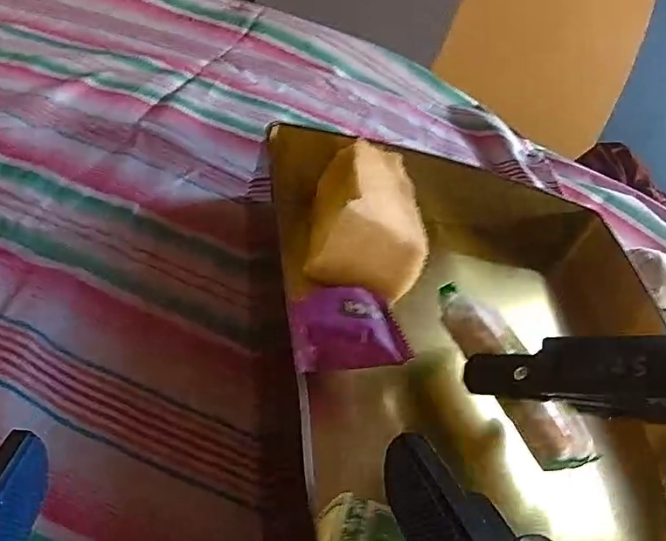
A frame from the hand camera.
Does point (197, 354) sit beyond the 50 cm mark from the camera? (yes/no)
No.
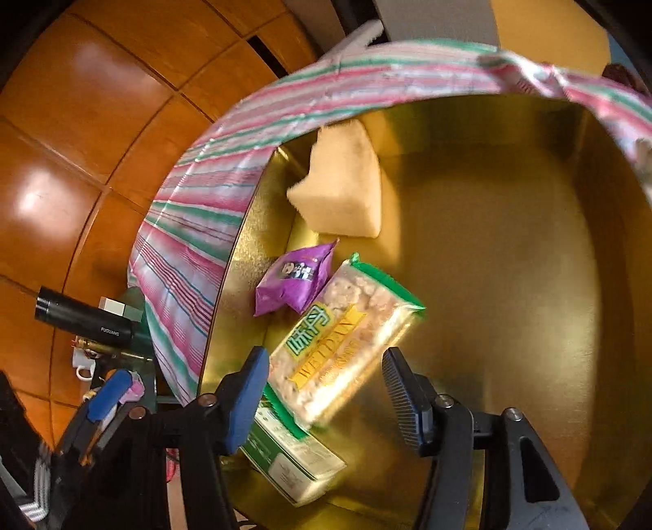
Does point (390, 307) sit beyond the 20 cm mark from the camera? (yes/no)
No.
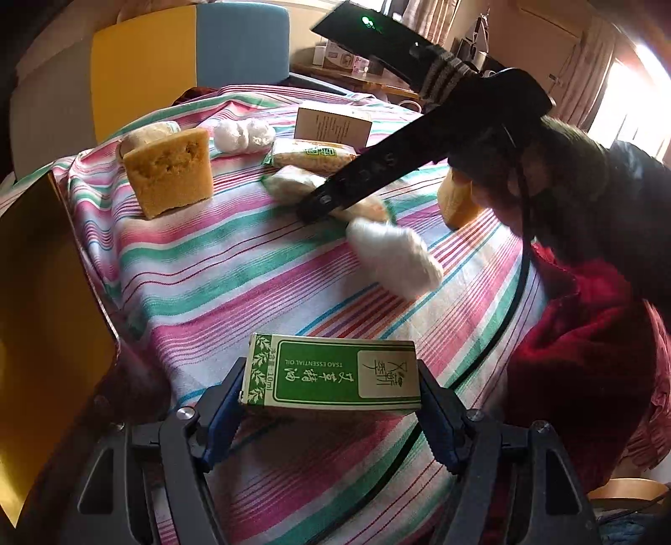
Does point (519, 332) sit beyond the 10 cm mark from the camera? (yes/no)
Yes.
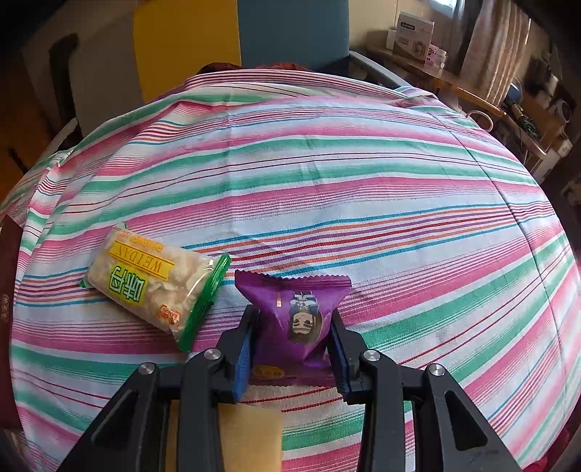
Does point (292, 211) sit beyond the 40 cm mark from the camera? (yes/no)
No.
